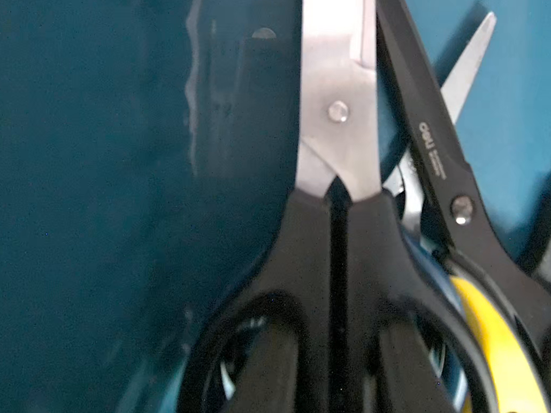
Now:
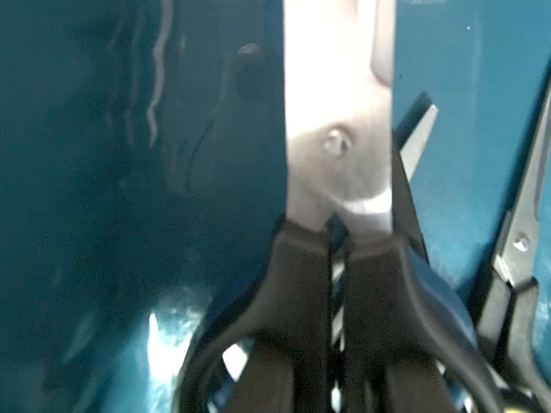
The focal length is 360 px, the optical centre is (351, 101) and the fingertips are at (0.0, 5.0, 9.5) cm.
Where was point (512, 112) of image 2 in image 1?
out of view
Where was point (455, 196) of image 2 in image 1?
[515, 119]
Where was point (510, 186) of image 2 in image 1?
out of view
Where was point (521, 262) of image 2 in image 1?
out of view
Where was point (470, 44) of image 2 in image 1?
out of view
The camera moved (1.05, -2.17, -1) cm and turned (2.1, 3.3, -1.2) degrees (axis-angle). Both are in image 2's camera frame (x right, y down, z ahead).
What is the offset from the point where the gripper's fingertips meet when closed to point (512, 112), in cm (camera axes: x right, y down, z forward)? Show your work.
In image 1: out of view, so can't triangulate
Depth ~ 11.7 cm
Right of the camera = (x - centre x) * depth / focal length = (512 - 351) * 11.7 / 360 = 5.2 cm
Down from the camera = (y - centre y) * depth / focal length = (112 - 101) * 11.7 / 360 = 0.4 cm
Offset = (right, down, depth) - fingertips = (5.2, 0.4, 11.7) - (0.0, 5.0, 9.5) = (5.2, -4.6, 2.2) cm
Would the fingertips close on that exact spot? no
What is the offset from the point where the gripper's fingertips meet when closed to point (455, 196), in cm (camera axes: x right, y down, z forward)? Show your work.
In image 1: (515, 119)
Lens distortion: small, but non-square pixels can throw off triangulation
Depth ~ 11.9 cm
Right of the camera ~ 3.4 cm
Down from the camera ~ 2.9 cm
Offset = (right, down, depth) - fingertips = (3.4, 2.9, 11.9) - (0.0, 5.0, 9.5) = (3.4, -2.1, 2.4) cm
Would the fingertips close on that exact spot? no
